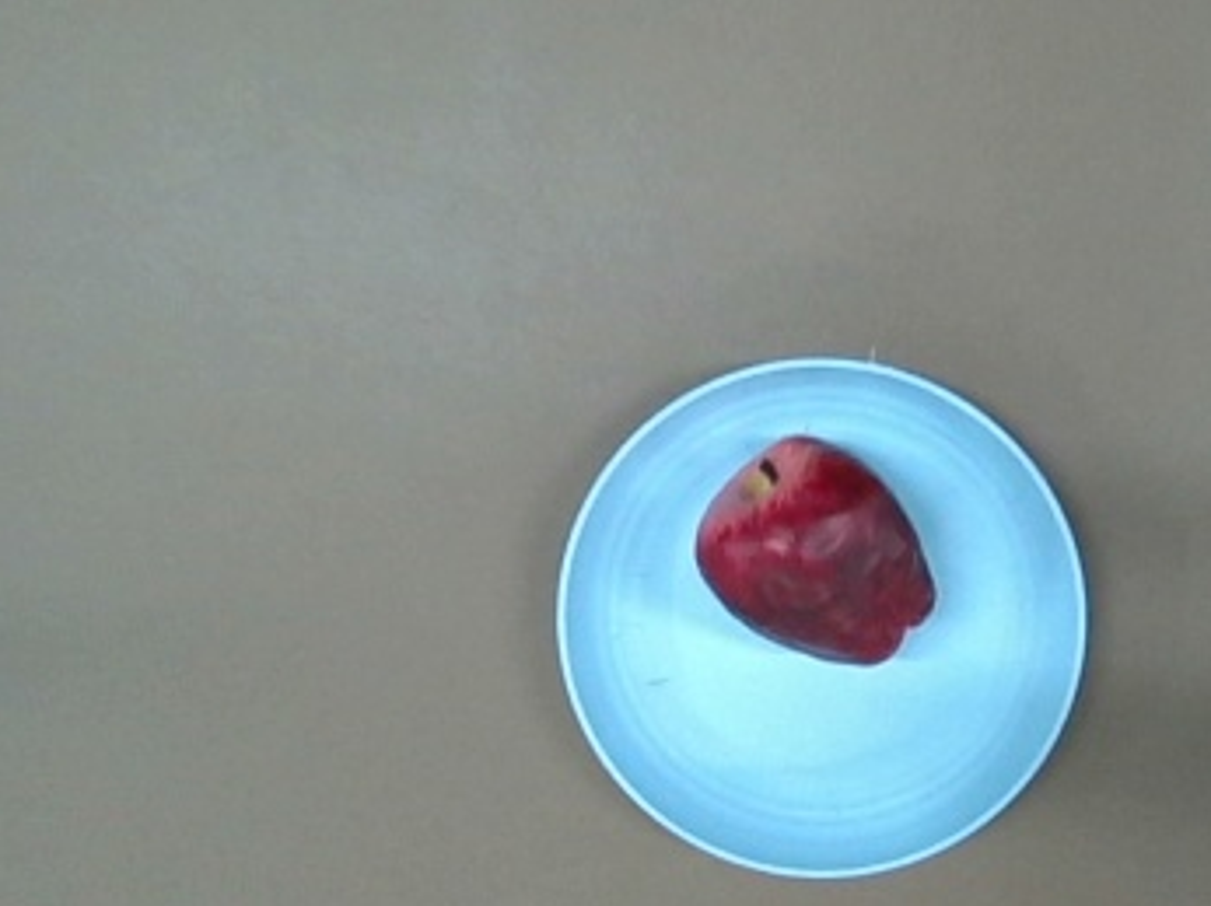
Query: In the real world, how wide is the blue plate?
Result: 8.0in
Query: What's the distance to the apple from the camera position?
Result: 18.0in
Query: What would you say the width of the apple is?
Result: 3.3in
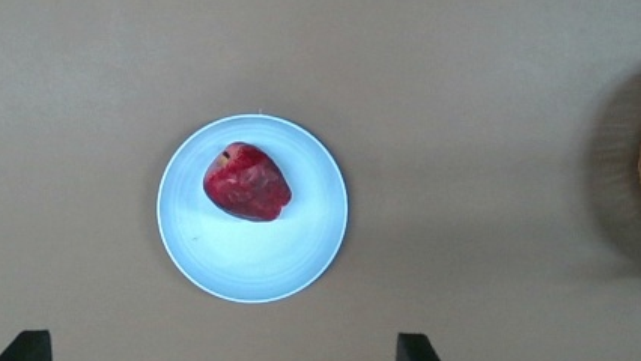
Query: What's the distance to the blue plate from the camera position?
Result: 25.1in
